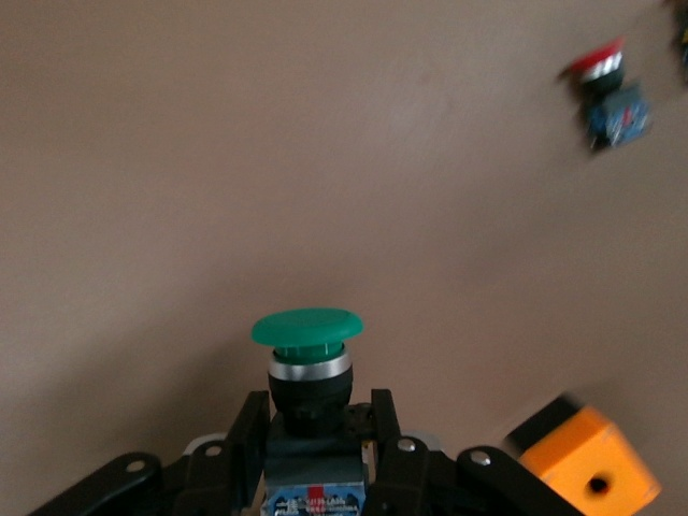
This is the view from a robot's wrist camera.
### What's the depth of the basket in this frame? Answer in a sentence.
No basket in view, so I can't say.

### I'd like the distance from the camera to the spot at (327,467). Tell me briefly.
5.3 inches from the camera.

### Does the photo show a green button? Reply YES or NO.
YES

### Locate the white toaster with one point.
I can't find the white toaster in this picture.

